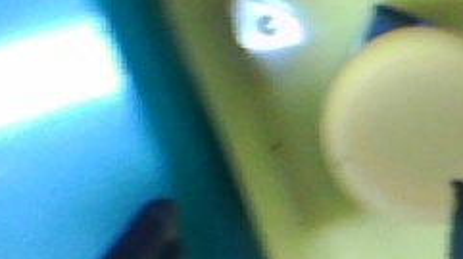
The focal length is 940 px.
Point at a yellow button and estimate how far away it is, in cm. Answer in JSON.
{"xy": [423, 112], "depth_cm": 17.8}
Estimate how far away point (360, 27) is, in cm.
25.5
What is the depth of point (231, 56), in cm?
25.4
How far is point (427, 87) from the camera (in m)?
0.178
